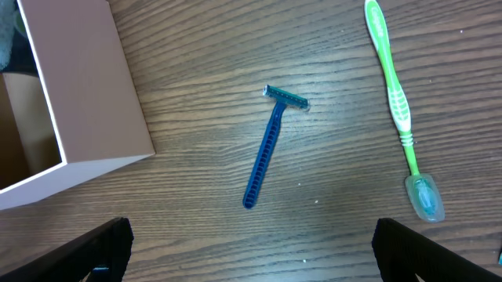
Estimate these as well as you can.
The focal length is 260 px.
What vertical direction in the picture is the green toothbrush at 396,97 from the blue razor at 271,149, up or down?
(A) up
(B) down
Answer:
A
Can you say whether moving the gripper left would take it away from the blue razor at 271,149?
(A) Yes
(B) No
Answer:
A
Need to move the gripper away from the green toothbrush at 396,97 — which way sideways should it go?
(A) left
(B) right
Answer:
A
